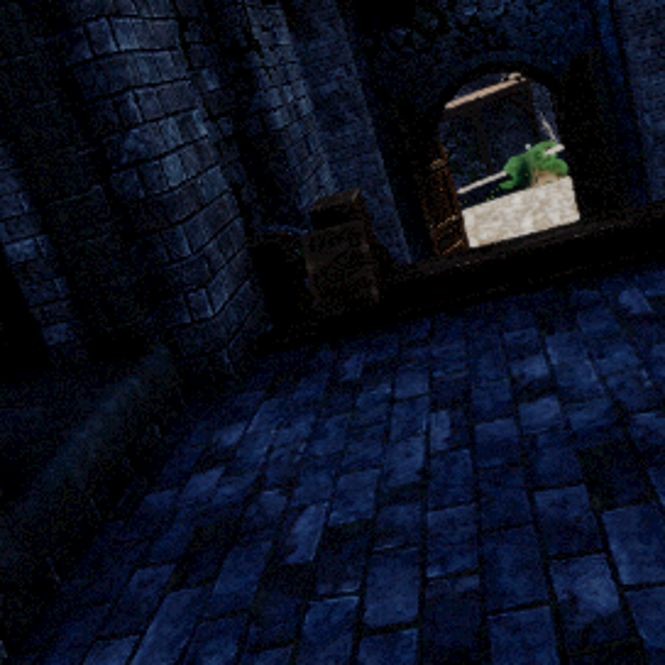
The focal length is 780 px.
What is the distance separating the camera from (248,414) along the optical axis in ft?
13.4

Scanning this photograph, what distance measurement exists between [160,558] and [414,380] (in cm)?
147

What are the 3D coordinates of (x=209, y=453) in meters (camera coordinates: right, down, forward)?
(-0.58, 0.57, 3.80)

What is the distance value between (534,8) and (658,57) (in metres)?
3.77

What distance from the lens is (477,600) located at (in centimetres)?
228

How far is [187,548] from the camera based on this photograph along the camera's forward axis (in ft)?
10.0

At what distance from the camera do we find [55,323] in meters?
3.53

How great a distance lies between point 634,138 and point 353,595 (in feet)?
48.2

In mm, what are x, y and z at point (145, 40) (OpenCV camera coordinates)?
(-1049, -1656, 4365)

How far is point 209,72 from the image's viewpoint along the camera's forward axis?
6305 millimetres

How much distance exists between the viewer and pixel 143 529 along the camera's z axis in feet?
10.8

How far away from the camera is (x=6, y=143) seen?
3274 mm

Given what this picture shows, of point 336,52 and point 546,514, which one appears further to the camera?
point 336,52

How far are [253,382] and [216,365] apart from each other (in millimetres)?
234

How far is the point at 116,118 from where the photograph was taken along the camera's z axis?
4.09 metres

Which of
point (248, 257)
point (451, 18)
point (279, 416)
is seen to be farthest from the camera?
point (451, 18)

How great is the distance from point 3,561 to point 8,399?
1109mm

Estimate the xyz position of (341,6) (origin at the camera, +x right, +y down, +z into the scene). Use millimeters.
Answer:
(157, -5523, 12890)

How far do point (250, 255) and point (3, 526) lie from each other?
321cm

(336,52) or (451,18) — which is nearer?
(336,52)

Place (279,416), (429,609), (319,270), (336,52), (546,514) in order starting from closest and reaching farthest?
(429,609) → (546,514) → (279,416) → (319,270) → (336,52)

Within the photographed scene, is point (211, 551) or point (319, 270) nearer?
point (211, 551)

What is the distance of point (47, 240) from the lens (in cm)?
341
